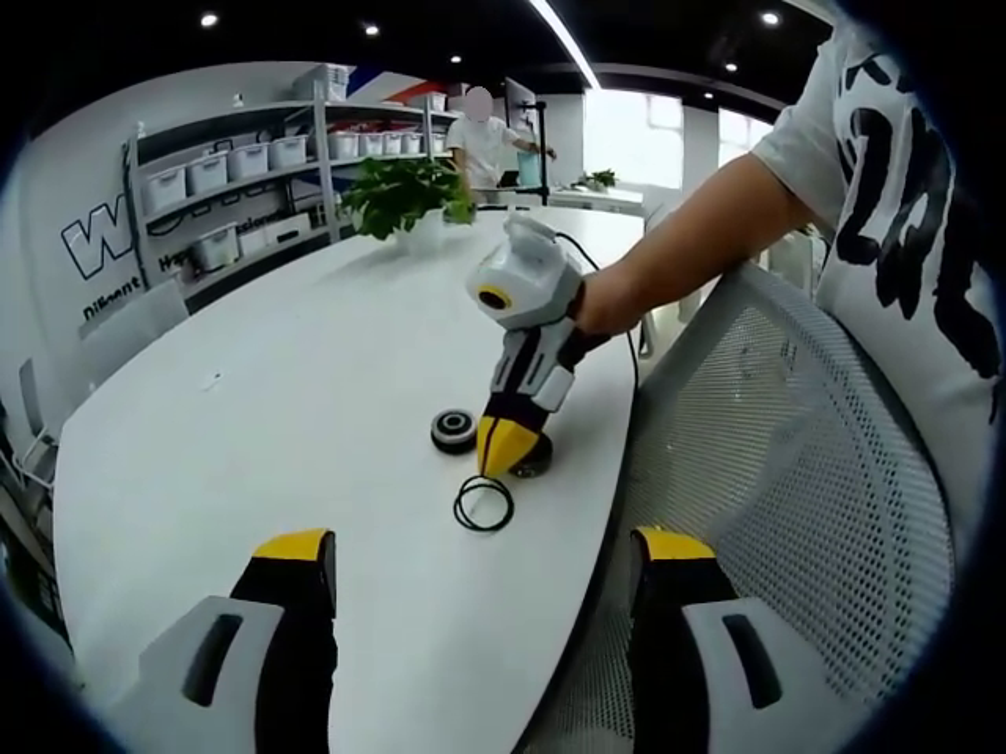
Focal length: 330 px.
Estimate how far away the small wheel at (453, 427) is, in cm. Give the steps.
Real span: about 4.0 cm
Edge pixels: (453, 410), (453, 454)
Span in the image = 454 - 410 = 44 px
Depth = focal length * real span / span in the image = 330 * 4.0 / 44 = 30.0 cm
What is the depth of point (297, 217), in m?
2.04
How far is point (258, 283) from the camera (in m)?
0.87
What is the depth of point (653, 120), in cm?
347.3
